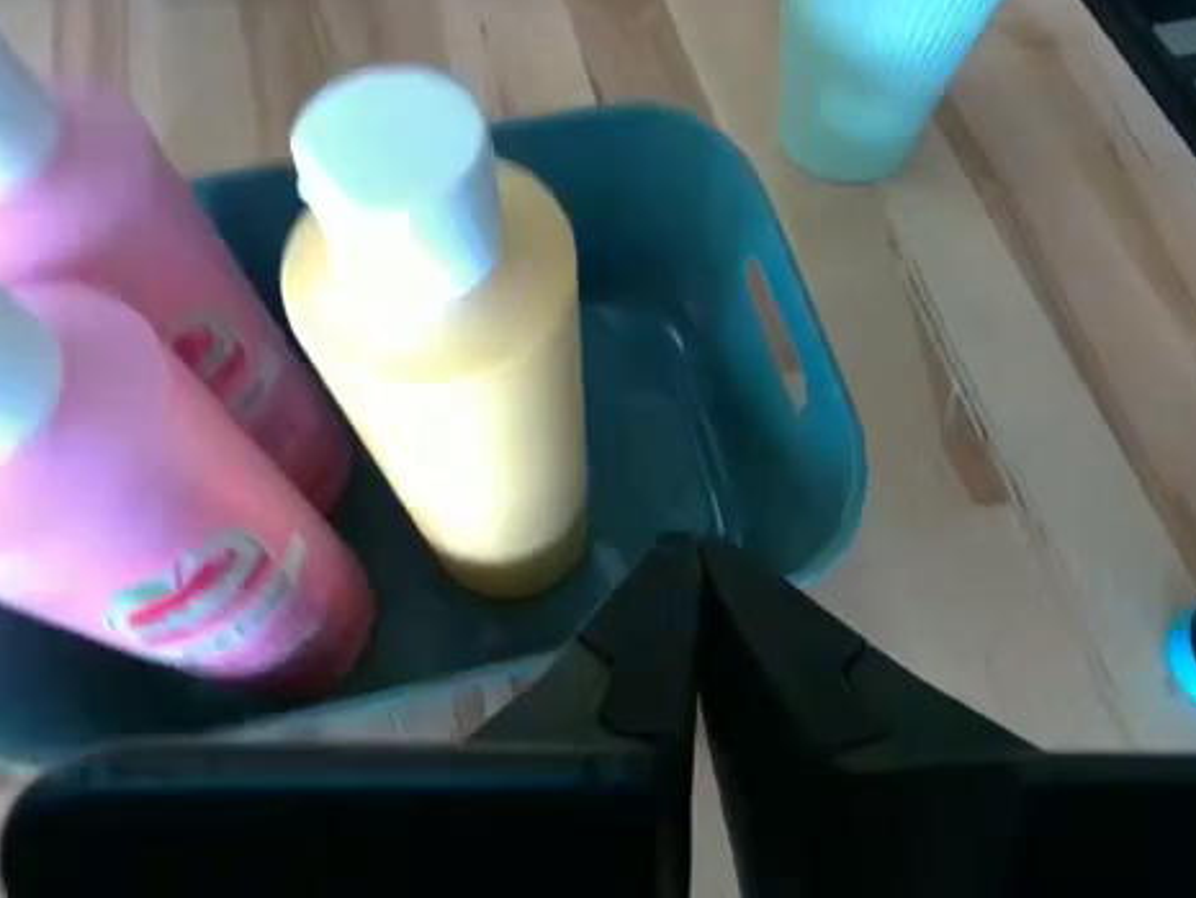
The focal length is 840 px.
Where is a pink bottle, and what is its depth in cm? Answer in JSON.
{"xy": [52, 477], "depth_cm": 11.9}
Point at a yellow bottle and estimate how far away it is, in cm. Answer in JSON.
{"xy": [428, 256], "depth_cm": 11.7}
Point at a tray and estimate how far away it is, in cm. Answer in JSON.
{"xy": [726, 451], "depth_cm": 26.6}
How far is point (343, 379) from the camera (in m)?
0.136
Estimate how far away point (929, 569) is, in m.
0.258
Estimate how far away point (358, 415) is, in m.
0.149
